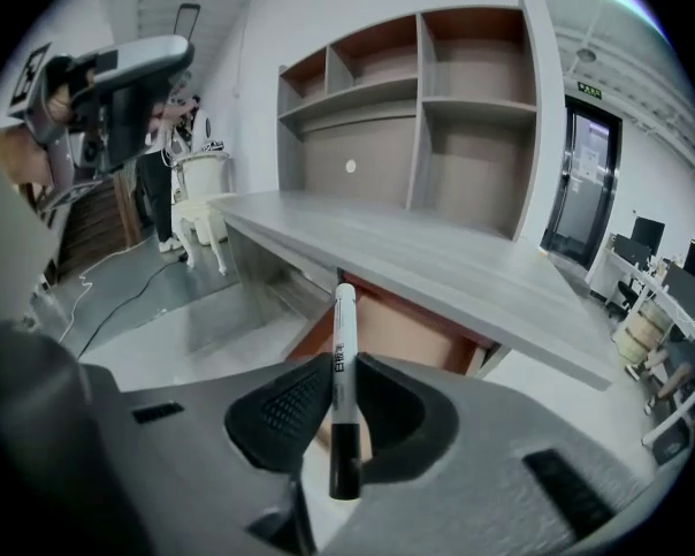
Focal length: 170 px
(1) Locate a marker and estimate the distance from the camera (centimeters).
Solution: (x=342, y=360), 11 centimetres
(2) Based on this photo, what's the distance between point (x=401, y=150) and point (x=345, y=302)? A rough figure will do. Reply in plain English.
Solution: I get 56 centimetres.
